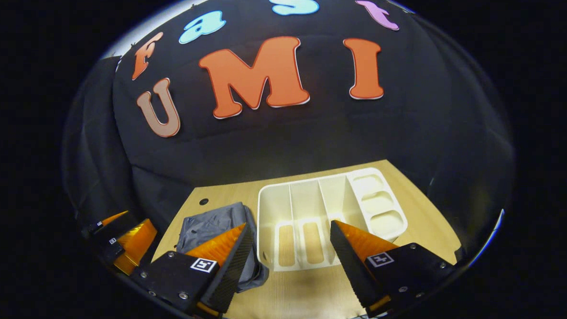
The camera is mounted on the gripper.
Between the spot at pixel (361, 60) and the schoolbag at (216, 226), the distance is 937 mm.
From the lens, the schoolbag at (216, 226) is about 480 mm away.
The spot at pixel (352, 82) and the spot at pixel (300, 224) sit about 638 mm from each other.
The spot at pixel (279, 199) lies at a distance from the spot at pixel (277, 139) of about 295 mm.
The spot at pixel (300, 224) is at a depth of 473 mm.
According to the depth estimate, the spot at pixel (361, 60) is 447 mm from the camera.
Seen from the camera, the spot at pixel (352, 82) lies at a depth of 505 mm.
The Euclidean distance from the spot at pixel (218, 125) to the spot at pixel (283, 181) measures 413 mm.
